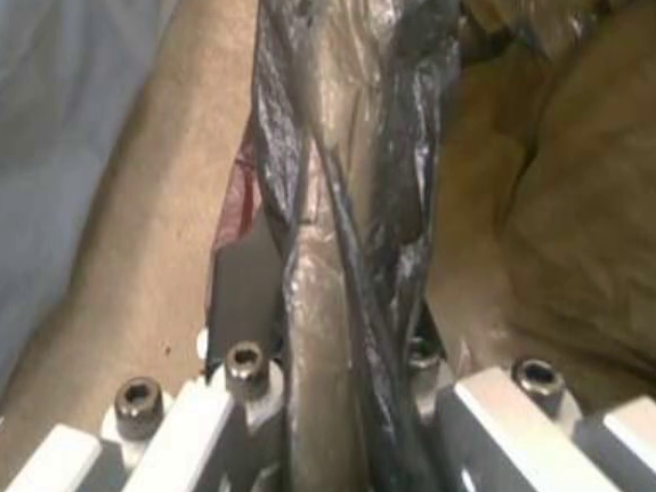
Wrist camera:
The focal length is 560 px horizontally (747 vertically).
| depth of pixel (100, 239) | 67 centimetres |
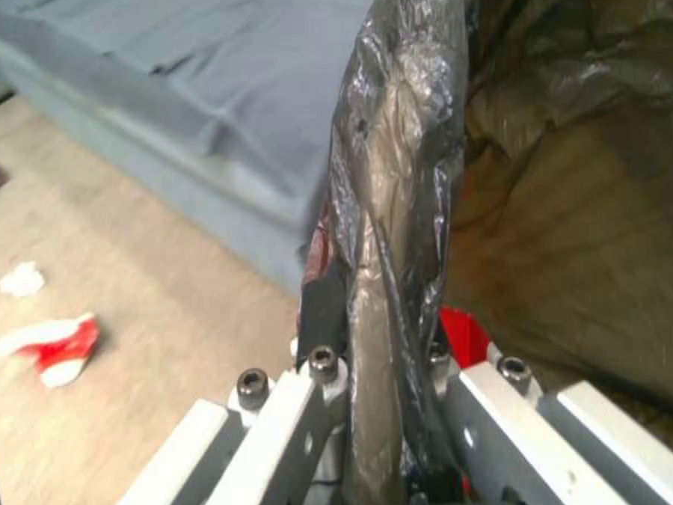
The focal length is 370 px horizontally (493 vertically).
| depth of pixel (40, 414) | 59 centimetres |
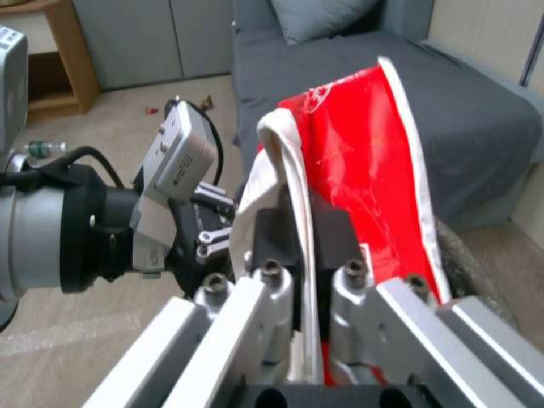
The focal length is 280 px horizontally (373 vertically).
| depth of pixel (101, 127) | 164 centimetres |
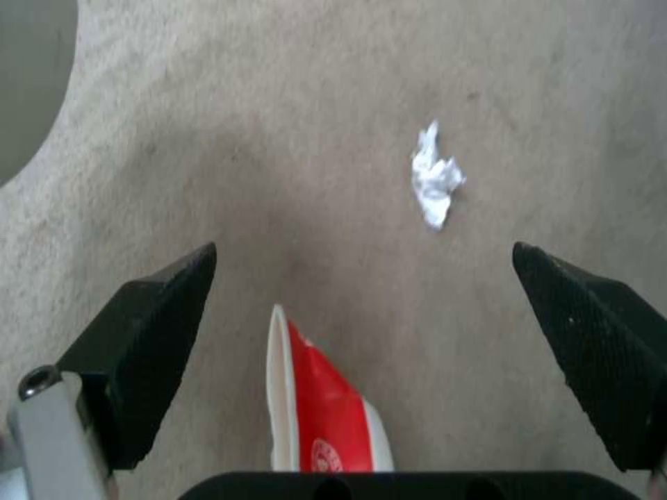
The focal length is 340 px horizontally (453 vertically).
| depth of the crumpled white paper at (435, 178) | 33 centimetres |
